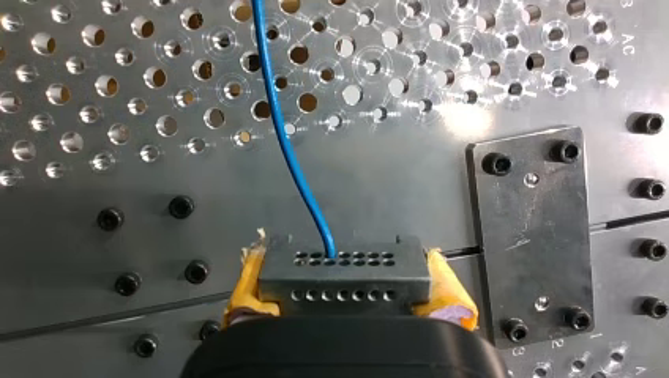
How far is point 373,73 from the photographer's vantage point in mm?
203

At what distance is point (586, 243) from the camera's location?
221mm

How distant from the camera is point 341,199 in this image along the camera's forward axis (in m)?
0.213

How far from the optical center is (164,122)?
20.1cm

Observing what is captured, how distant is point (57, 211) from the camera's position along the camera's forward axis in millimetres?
205

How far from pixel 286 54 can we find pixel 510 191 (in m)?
0.115

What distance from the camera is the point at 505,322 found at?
0.747 feet

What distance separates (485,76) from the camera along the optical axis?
8.16 inches

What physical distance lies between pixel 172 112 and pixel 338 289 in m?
0.129

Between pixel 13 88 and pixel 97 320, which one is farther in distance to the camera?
pixel 97 320

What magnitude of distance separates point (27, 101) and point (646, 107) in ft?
0.878

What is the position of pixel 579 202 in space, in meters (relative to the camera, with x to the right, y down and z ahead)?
(0.111, 0.000, 0.217)

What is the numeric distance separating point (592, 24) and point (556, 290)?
4.75 inches

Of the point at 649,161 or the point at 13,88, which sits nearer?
the point at 13,88

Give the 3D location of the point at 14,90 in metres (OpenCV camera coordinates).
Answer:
(-0.131, -0.046, 0.194)

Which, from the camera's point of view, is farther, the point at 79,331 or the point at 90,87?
the point at 79,331

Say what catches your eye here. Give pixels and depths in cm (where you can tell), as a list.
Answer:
- connector [344,273]: 11.0 cm
- blue cable [287,142]
- counter [379,181]: 21.3 cm

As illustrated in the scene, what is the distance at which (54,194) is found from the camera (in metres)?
0.204
